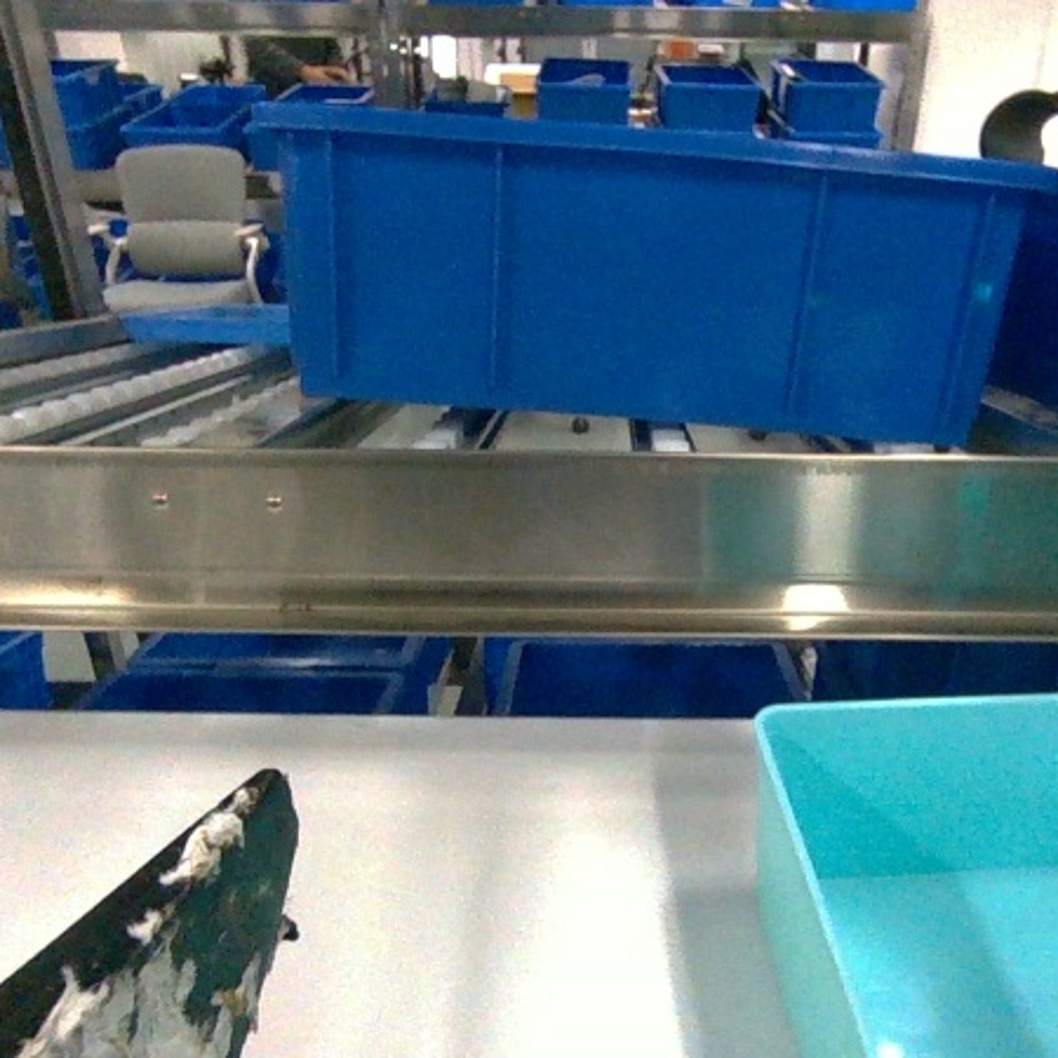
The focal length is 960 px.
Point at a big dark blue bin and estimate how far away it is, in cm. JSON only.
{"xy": [577, 269], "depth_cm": 57.9}
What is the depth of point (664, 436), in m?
0.630
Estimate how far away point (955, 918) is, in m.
0.426
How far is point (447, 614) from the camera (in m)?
0.492
